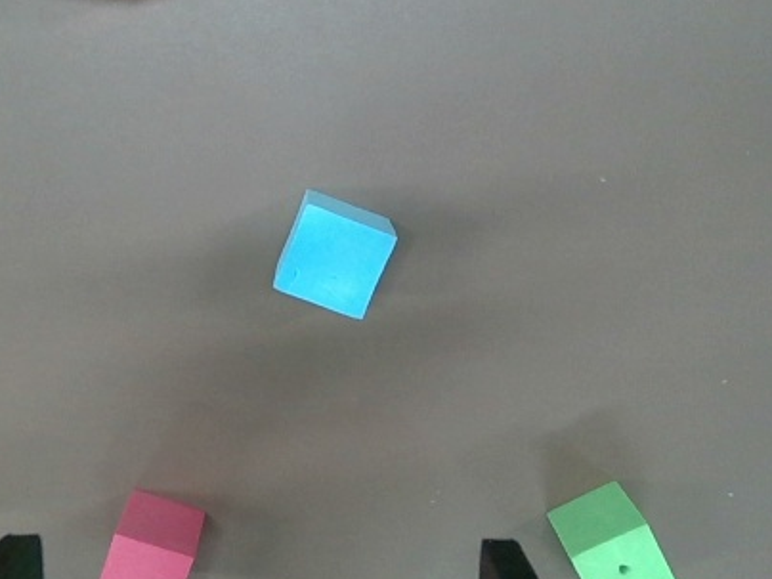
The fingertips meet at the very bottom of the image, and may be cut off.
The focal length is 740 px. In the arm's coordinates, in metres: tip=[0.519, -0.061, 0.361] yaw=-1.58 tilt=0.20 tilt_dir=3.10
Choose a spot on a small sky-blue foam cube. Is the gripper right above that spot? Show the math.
Small sky-blue foam cube: at (337, 249)
Going straight down, the gripper lands at: (297, 234)
Gap right in the image ≈ 0.025 m
Gap up in the image ≈ -0.010 m
Image right, in the arm's axes = (cos(yaw), sin(yaw)) = (cos(-1.58), sin(-1.58)) = (-0.009, -1.000)
Image up, in the arm's axes = (-sin(yaw), cos(yaw)) = (1.000, -0.009)
Move = gap right · image right + gap up · image up = 0.025 · (-0.009, -1.000) + (-0.010) · (1.000, -0.009) = (-0.010, -0.025) m
Target = tip + move = (0.519, -0.061) + (-0.010, -0.025) = (0.509, -0.086) m
Distance to move = √((-0.010)² + (-0.025)²) = 0.027 m
Lined up (within 0.02 m)? 0.027 ≥ 0.02, so no
